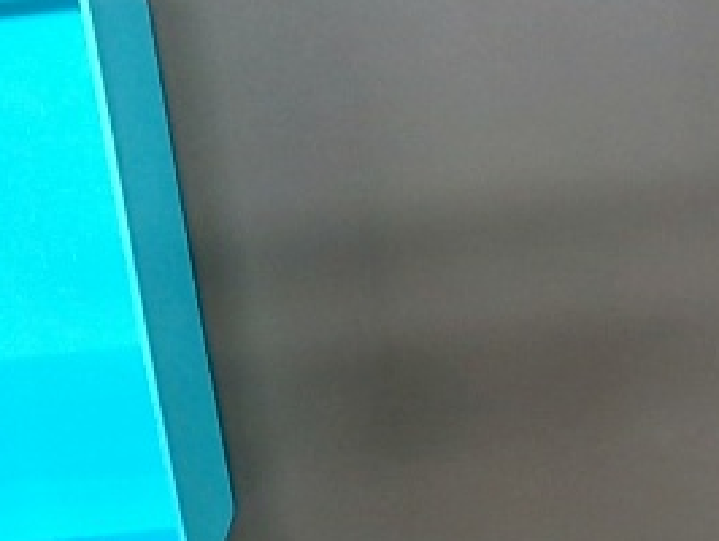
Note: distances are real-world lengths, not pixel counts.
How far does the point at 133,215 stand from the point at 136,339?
0.125 m

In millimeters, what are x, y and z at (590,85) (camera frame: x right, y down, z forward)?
(116, -93, 513)

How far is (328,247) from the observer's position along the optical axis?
0.556m

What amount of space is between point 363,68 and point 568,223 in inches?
5.18

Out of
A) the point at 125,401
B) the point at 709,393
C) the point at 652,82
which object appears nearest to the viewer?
the point at 652,82

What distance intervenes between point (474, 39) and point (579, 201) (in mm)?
99

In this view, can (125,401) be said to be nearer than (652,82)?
No

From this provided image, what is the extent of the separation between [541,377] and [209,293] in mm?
182

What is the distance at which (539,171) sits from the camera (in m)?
0.529

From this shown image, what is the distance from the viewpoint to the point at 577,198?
0.531 m

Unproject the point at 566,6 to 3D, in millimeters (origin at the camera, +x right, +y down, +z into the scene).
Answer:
(102, -131, 503)

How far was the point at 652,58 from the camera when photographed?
0.505 metres

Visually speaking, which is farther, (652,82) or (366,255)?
(366,255)

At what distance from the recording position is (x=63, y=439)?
1.970 ft

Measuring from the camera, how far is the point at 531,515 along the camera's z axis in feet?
1.924

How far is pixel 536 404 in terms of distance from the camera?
567mm

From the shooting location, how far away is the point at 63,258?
570 mm

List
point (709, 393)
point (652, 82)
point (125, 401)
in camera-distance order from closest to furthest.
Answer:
1. point (652, 82)
2. point (709, 393)
3. point (125, 401)

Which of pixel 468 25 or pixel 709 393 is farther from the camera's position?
pixel 709 393

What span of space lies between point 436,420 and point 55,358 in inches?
8.09

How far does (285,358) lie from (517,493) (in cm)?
14.8

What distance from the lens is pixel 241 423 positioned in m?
0.591

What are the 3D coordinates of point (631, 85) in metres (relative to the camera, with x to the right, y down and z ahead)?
(0.137, -0.093, 0.510)
